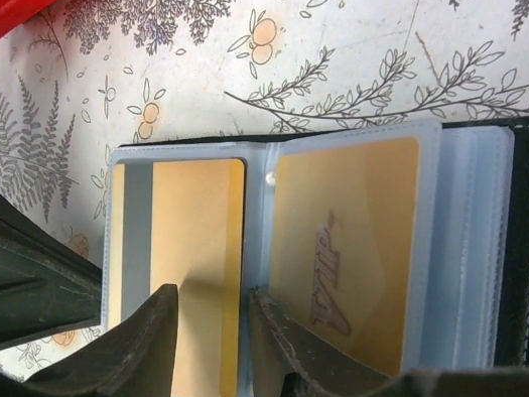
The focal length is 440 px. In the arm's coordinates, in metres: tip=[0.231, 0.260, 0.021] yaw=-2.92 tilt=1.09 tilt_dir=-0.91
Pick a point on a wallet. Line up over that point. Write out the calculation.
Wallet: at (386, 222)
Going straight down, the gripper lands at: (213, 296)
Gap right in the image ≈ 0.059 m
Gap up in the image ≈ 0.022 m
Image right, in the arm's axes = (cos(yaw), sin(yaw)) = (cos(-2.92), sin(-2.92)) = (-0.976, -0.220)
Image up, in the arm's axes = (-sin(yaw), cos(yaw)) = (0.220, -0.976)
Move = gap right · image right + gap up · image up = 0.059 · (-0.976, -0.220) + 0.022 · (0.220, -0.976) = (-0.053, -0.034) m
Goal = tip + move = (0.231, 0.260) + (-0.053, -0.034) = (0.178, 0.226) m
Distance to move = √((-0.053)² + (-0.034)²) = 0.063 m
Lined up to begin with (within 0.02 m)? 0.063 ≥ 0.02, so no
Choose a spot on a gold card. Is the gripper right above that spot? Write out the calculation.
Gold card: at (344, 186)
Going straight down, the gripper lands at: (213, 296)
Gap right in the image ≈ 0.047 m
Gap up in the image ≈ 0.032 m
Image right, in the arm's axes = (cos(yaw), sin(yaw)) = (cos(-2.92), sin(-2.92)) = (-0.976, -0.220)
Image up, in the arm's axes = (-sin(yaw), cos(yaw)) = (0.220, -0.976)
Move = gap right · image right + gap up · image up = 0.047 · (-0.976, -0.220) + 0.032 · (0.220, -0.976) = (-0.039, -0.042) m
Goal = tip + move = (0.231, 0.260) + (-0.039, -0.042) = (0.192, 0.218) m
Distance to move = √((-0.039)² + (-0.042)²) = 0.057 m
Lined up (within 0.02 m)? 0.057 ≥ 0.02, so no
